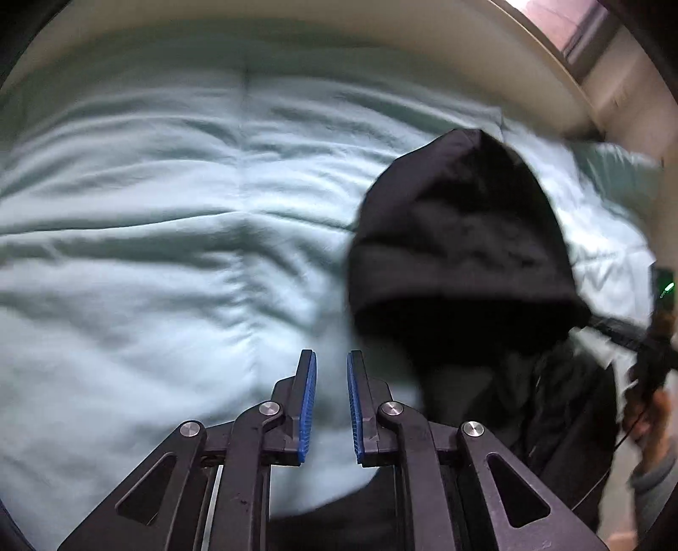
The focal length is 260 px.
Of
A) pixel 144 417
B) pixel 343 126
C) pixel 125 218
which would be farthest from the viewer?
pixel 343 126

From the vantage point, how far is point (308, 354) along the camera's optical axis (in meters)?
0.111

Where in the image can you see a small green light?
[667,288]

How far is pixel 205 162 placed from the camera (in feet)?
0.535

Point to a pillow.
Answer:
(614, 169)

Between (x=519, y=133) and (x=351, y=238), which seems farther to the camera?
(x=519, y=133)

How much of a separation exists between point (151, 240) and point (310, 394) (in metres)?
0.129

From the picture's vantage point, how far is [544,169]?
0.308 metres

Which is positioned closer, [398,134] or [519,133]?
[398,134]

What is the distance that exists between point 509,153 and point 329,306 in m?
0.198

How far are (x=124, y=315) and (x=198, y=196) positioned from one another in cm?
8.9

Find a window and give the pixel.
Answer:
(563,21)

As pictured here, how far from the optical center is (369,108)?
22.8 cm

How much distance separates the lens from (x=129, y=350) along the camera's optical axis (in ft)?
0.355

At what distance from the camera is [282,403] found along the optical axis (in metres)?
0.081

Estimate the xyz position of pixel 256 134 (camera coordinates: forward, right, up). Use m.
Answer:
(0.189, -0.067, 0.130)

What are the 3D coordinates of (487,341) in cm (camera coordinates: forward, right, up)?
(14.1, 9.5, -3.4)

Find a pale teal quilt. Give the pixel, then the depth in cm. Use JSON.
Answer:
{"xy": [148, 221], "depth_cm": 13.2}

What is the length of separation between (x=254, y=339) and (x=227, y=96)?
226 millimetres

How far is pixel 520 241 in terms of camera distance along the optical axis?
162 millimetres

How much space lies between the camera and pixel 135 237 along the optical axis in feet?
0.412
